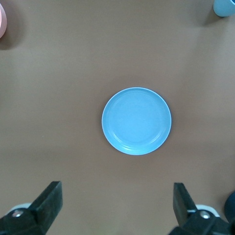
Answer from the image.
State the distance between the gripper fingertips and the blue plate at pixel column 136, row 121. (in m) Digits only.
0.40
